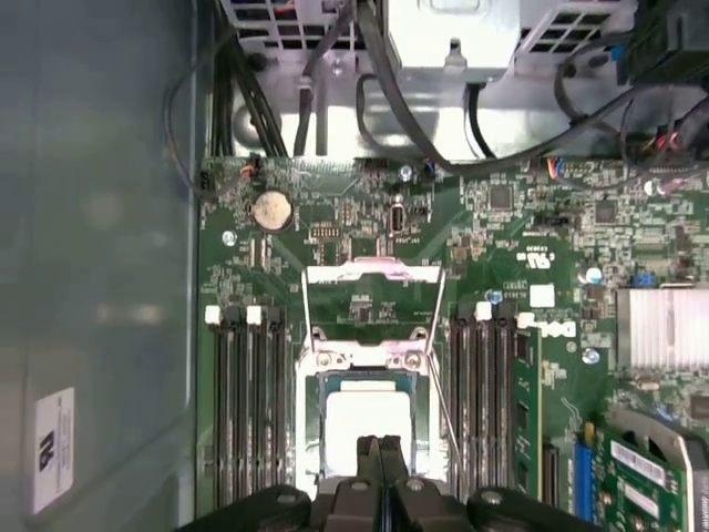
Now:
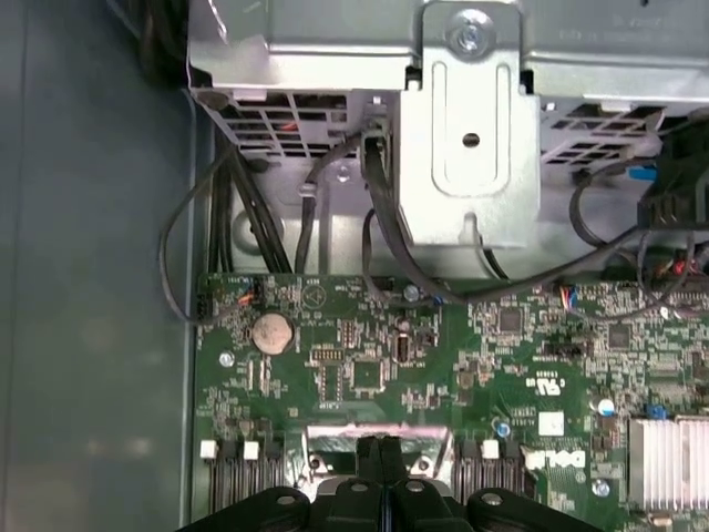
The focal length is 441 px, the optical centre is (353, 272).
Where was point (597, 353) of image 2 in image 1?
[584, 228]
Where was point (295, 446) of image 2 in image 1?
[296, 319]
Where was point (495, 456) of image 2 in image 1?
[488, 318]
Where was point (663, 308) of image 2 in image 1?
[646, 184]
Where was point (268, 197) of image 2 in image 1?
[267, 93]
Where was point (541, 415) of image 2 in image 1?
[532, 287]
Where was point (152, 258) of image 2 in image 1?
[158, 115]
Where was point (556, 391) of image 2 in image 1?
[546, 265]
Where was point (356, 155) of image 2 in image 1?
[348, 42]
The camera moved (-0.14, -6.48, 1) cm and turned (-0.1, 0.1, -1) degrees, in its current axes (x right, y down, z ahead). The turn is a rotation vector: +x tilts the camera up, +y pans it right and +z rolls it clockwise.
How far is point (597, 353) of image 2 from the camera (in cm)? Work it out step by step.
Match in image 1: (584, 228)
Lens distortion: small
Without the rotation = (584, 228) rotated by (0.1, -0.1, 1) degrees = (584, 231)
Shift in y = 231 - 353 = -122 px
Pixels from centre = 231 - 272 = -41 px
Depth = (focal length * move down - pixels from centre * move ahead) / shift = (441 * (-6.48) - (-41) * 1) / (-122) = (-2857.68 - (-41)) / (-122) = -2816.68 / (-122) = 23.1 cm
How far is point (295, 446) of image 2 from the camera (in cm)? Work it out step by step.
Match in image 1: (296, 319)
Lens distortion: small
Without the rotation = (296, 319) rotated by (0.1, -0.1, 1) degrees = (294, 317)
Shift in y = 317 - 446 = -129 px
Pixels from centre = 317 - 272 = 45 px
Depth = (focal length * move down - pixels from centre * move ahead) / shift = (441 * (-6.48) - 45 * 1) / (-129) = (-2857.68 - 45) / (-129) = -2902.68 / (-129) = 22.5 cm
